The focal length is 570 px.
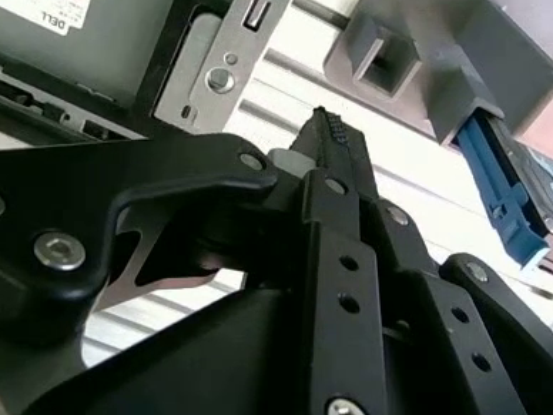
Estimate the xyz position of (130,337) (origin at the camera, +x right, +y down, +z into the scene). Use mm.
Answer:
(-131, 116, 513)

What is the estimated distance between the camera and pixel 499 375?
0.273ft

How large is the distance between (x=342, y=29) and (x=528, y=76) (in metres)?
0.142

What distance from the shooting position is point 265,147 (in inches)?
15.79

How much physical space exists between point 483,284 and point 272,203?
45 mm

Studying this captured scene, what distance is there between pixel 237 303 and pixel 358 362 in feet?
0.070

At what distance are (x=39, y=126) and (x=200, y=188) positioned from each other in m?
0.135

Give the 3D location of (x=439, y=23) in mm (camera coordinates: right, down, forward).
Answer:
(100, -112, 337)

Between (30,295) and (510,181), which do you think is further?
(510,181)

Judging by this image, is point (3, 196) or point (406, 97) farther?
point (406, 97)

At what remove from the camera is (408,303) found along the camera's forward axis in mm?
100

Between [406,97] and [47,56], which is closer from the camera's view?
[47,56]

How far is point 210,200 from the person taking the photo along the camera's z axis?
105 mm

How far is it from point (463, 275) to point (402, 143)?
0.290 metres

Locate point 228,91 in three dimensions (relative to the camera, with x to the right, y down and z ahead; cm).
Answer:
(-1.7, -4.0, 19.5)

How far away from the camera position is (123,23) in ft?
0.643

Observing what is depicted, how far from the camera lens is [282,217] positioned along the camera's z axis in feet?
0.368

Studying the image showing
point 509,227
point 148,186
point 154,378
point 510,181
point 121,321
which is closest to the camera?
point 154,378

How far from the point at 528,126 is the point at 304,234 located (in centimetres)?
16.1

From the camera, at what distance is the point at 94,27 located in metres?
0.198

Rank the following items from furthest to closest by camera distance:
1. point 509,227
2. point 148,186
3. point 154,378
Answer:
1. point 509,227
2. point 148,186
3. point 154,378

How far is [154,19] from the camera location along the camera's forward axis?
19.5 cm

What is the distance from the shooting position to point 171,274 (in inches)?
4.21
